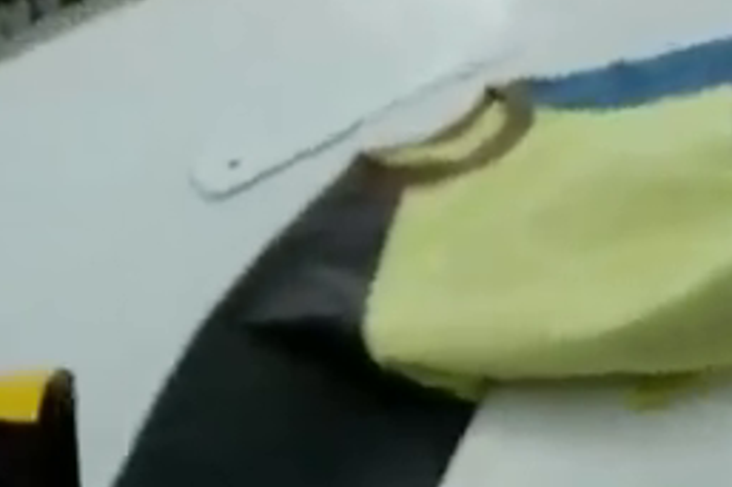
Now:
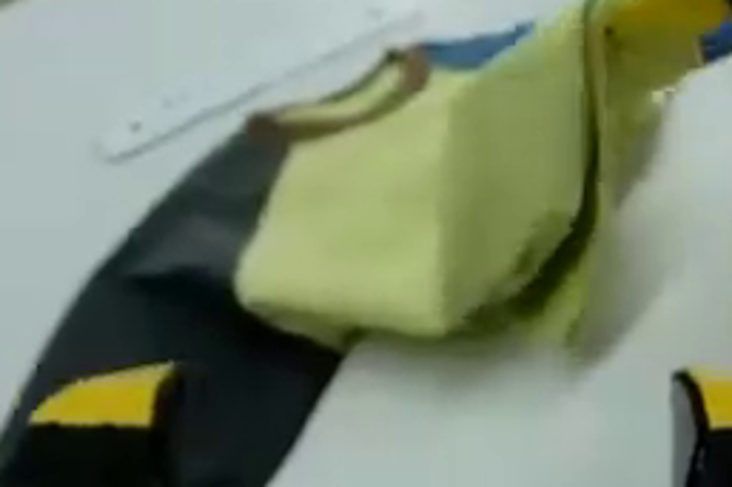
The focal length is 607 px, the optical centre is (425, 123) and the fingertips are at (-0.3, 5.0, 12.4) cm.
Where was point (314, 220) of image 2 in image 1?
[437, 268]
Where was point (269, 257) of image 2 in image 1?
[395, 306]
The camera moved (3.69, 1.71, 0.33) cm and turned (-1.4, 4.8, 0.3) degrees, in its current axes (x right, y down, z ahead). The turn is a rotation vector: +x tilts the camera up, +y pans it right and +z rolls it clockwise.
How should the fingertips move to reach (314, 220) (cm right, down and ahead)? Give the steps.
Match in image 1: (437, 268)
Lens distortion: small
Corrected for the turn = (437, 268) rotated by (1.4, -4.8, -0.3) degrees = (387, 253)
Parallax in x = 387 - 314 = 73 px
Pixels from centre = 387 - 425 = -38 px
Depth = (focal length * move right - pixels from centre * move ahead) / parallax = (607 * 3.69 - (-38) * 0.33) / 73 = (2239.83 - (-12.54)) / 73 = 2252.37 / 73 = 30.9 cm
Right of the camera = (x - centre x) * depth / focal length = (314 - 425) * 30.9 / 607 = -5.7 cm
Down from the camera = (y - centre y) * depth / focal length = (220 - 123) * 30.9 / 607 = 4.9 cm
Offset = (right, down, depth) - fingertips = (-5.7, 4.9, 30.9) - (-0.3, 5.0, 12.4) = (-5.4, -0.1, 18.5) cm
Between the fingers? no
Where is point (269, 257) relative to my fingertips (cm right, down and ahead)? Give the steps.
Match in image 1: (395, 306)
Lens distortion: too large to triangulate
Estimated depth ~ 26.3 cm
Right of the camera ~ -7.0 cm
Down from the camera ~ 6.1 cm
Offset = (right, down, depth) - fingertips = (-7.0, 6.1, 26.3) - (-0.3, 5.0, 12.4) = (-6.7, 1.1, 13.9) cm
Between the fingers? no
